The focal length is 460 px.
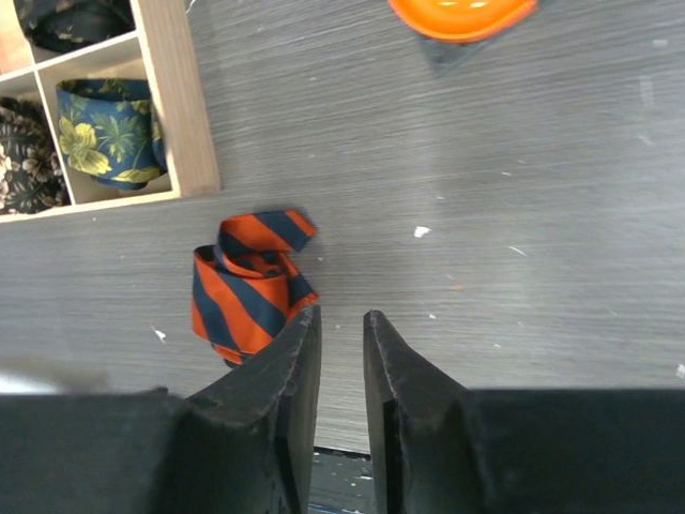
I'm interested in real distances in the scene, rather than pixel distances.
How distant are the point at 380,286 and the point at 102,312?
0.996 feet

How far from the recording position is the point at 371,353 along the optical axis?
0.344ft

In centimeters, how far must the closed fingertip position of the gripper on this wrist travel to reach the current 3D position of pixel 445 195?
18.7

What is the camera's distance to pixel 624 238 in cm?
27.6

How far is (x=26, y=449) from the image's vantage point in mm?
32

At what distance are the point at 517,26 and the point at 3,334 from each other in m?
0.623

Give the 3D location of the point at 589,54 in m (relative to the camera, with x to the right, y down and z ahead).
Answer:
(0.140, -0.115, 0.260)

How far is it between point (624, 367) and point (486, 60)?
215 millimetres

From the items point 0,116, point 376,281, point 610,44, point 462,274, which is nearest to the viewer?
point 610,44

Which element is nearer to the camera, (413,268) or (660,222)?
(660,222)

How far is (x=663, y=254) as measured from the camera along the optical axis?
0.886 feet

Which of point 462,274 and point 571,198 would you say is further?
point 462,274

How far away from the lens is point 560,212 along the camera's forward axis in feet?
0.940

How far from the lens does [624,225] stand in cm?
27.4

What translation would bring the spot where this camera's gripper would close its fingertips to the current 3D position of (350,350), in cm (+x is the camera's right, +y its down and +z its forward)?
(0.7, 5.5, 22.2)

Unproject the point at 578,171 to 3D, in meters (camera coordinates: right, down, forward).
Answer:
(0.143, -0.051, 0.277)

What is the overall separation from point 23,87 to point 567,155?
1.382 ft

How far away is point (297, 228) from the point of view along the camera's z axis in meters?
0.354

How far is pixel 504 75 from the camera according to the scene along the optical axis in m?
0.279

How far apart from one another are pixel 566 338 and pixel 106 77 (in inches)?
15.63

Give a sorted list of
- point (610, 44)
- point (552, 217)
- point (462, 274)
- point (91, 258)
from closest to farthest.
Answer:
point (610, 44)
point (552, 217)
point (462, 274)
point (91, 258)

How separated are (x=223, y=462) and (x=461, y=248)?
286 mm

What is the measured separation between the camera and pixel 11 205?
0.364m

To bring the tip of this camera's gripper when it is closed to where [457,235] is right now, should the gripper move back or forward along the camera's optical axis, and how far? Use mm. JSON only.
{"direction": "forward", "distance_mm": 166}

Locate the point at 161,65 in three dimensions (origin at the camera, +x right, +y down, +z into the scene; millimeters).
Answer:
(-125, -132, 322)

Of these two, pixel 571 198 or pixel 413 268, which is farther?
pixel 413 268

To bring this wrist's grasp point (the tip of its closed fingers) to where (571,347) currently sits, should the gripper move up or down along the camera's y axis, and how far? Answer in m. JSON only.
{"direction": "down", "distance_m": 0.041}
